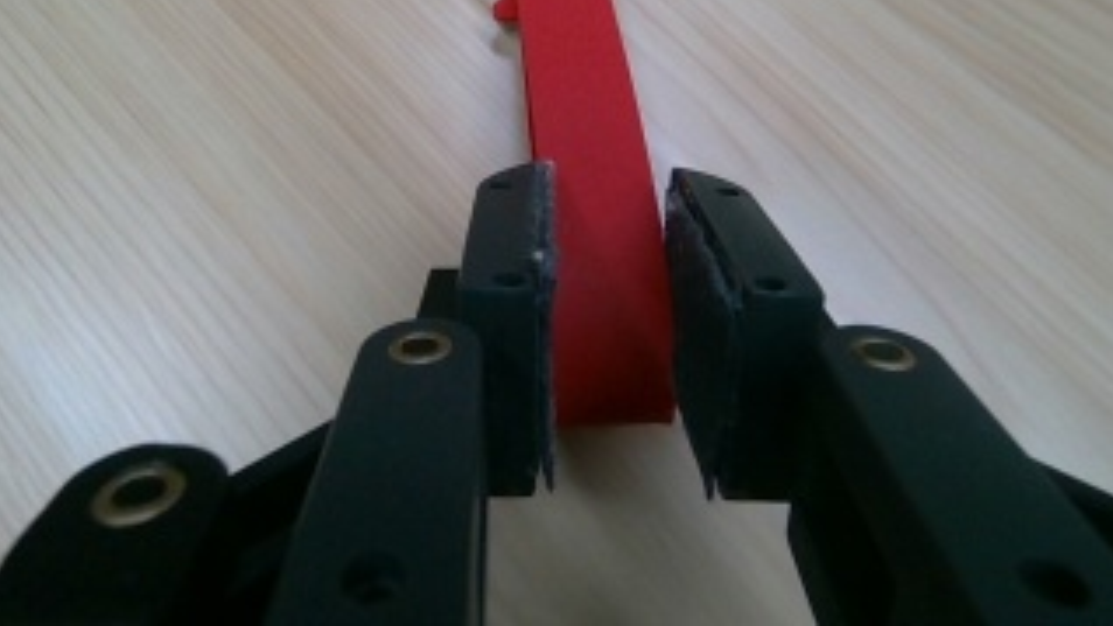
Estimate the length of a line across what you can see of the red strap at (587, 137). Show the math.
Actual size ≈ 1.5 cm
Edges: (533, 146), (640, 130)
Size in pixels = √((640 − 533)² + (146 − 130)²) = 108 px
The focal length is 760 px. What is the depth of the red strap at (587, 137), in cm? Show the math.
Distance = focal length × actual size / size in pixels = 760 × 1.5 / 108 = 10.6 cm
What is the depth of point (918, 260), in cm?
12.3
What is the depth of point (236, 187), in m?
0.122
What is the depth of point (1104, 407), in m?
0.114
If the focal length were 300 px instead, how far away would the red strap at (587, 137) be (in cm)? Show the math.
Distance = focal length × actual size / size in pixels = 300 × 1.5 / 108 = 4.2 cm
